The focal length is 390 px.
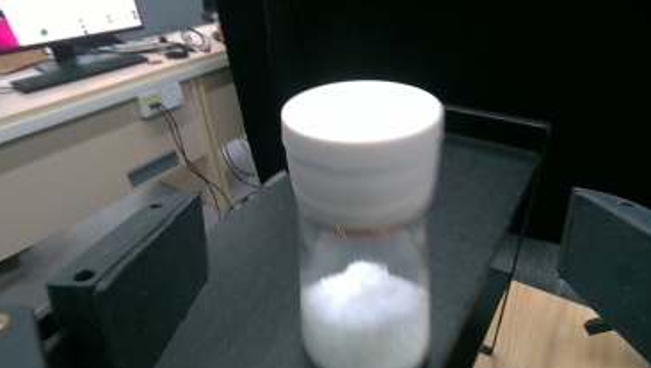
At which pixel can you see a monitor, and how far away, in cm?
[50, 2], 133.1 cm

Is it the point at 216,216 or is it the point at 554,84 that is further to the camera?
the point at 216,216

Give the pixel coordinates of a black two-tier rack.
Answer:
(230, 322)

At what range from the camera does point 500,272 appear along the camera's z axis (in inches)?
17.58

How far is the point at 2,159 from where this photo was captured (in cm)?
107.6

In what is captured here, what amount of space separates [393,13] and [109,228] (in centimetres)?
151.6

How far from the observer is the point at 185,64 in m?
1.39

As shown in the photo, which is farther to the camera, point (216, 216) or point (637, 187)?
point (216, 216)

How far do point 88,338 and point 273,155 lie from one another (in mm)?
1537

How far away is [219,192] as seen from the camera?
1.71m

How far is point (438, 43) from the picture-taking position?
99.8cm

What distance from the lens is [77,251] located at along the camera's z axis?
1645mm

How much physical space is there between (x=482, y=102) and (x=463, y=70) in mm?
98

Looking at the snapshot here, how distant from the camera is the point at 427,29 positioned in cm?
100.0

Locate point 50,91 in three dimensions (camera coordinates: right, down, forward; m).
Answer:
(-0.853, -0.288, 1.223)

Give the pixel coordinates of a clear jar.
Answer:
[363,235]

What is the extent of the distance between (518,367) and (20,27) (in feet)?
5.45

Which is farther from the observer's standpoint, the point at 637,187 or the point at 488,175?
the point at 637,187

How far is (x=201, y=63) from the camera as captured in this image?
1.44 meters

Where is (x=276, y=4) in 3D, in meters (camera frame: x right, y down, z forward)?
(-0.151, -0.560, 1.204)
